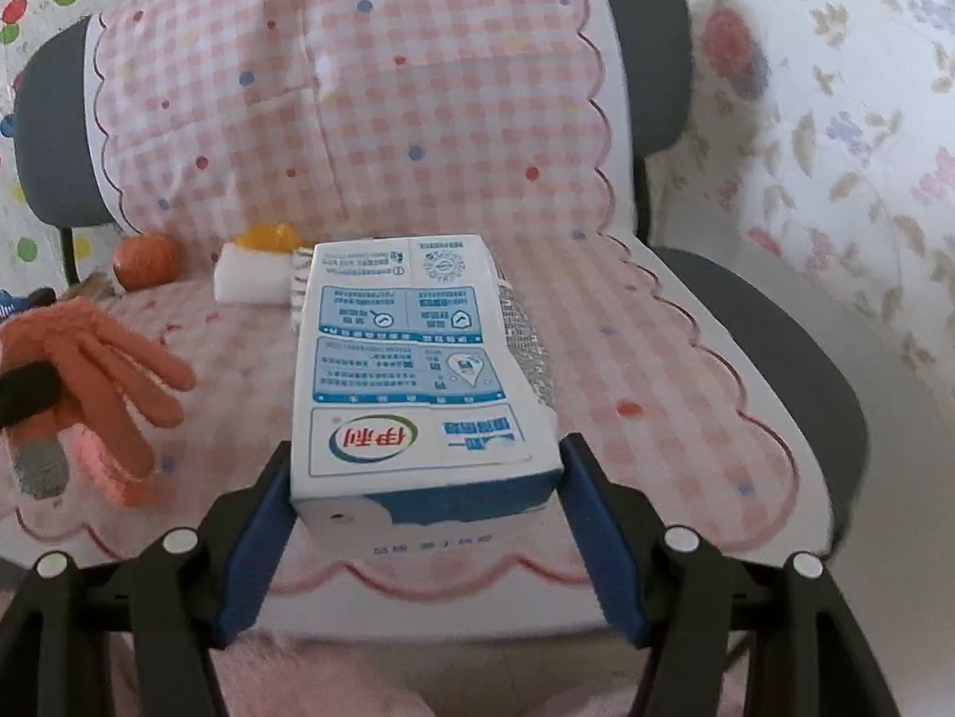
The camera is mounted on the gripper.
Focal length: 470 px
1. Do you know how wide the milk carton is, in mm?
63 mm.
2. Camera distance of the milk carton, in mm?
110 mm.
